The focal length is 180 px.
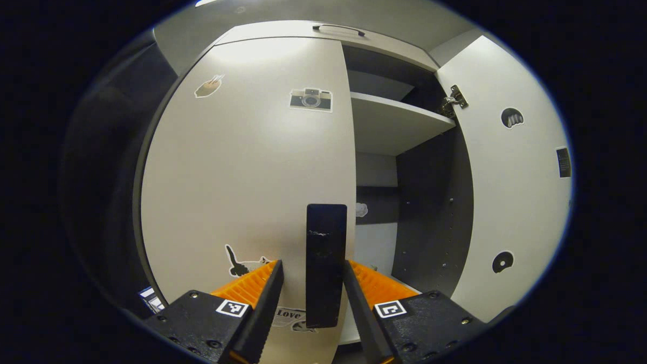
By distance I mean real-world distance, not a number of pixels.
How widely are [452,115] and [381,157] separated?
0.285 m

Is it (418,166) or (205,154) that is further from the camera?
(418,166)

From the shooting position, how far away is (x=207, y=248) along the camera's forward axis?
0.132m

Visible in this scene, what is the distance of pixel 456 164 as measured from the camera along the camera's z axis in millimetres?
269

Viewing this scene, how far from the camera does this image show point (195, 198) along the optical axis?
0.139 m

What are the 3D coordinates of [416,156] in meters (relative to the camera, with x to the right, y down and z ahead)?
(0.254, -0.080, 0.417)

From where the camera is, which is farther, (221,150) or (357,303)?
(221,150)

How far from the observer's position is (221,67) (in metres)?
0.168

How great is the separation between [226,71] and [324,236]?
267 mm

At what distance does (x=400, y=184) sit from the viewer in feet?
1.639

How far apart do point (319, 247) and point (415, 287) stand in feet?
1.411

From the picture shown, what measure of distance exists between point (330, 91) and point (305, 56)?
0.095 meters

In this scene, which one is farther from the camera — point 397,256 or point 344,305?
point 397,256

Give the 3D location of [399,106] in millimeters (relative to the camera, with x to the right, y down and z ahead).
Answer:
(129, -144, 245)

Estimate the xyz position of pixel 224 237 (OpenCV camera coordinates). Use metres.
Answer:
(-0.094, 0.061, 0.138)

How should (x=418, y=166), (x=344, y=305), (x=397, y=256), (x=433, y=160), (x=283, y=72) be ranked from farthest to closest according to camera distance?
(x=397, y=256) > (x=418, y=166) > (x=433, y=160) > (x=283, y=72) > (x=344, y=305)

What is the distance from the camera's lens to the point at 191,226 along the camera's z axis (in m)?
0.133

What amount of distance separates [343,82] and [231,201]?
208 millimetres

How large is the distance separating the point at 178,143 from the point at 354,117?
0.928 feet

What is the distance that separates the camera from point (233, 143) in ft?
0.506

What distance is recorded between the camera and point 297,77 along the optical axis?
18.0cm

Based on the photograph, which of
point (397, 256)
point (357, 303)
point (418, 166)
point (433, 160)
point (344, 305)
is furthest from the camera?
point (397, 256)

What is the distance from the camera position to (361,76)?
1.128 ft
